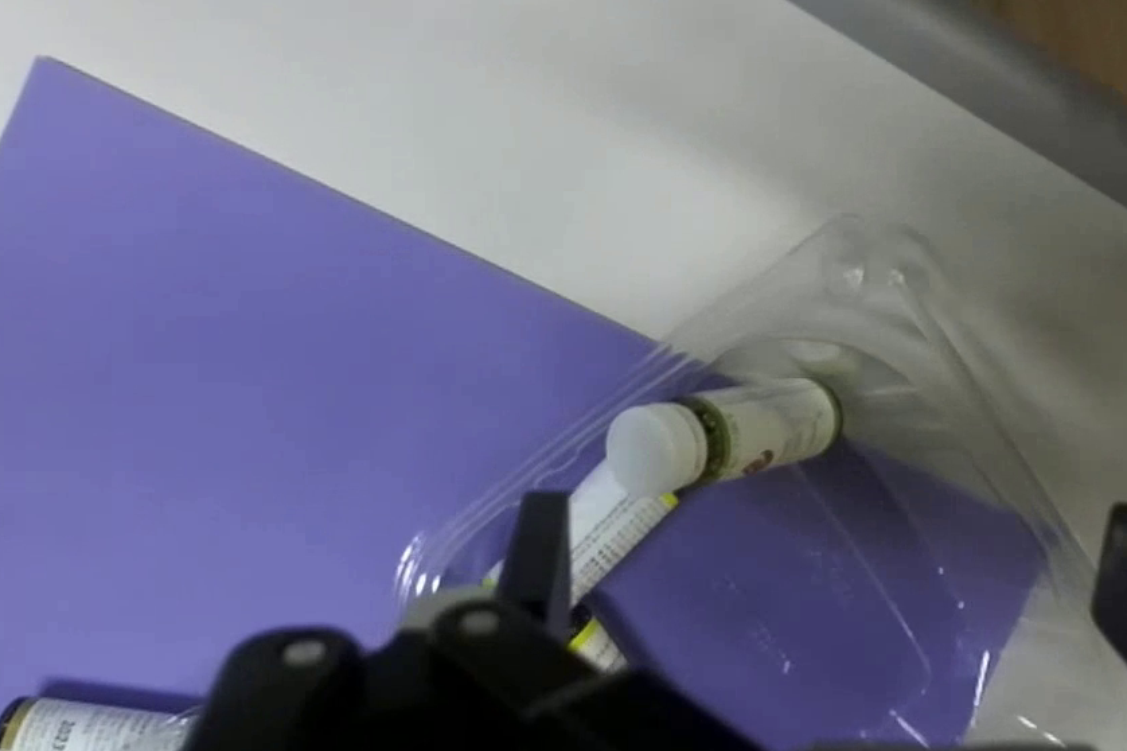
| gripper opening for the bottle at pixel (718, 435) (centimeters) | 2.2 |
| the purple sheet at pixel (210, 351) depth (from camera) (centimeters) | 27.8 |
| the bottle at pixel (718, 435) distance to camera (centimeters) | 24.0 |
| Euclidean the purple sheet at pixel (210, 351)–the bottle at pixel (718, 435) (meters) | 0.148 |
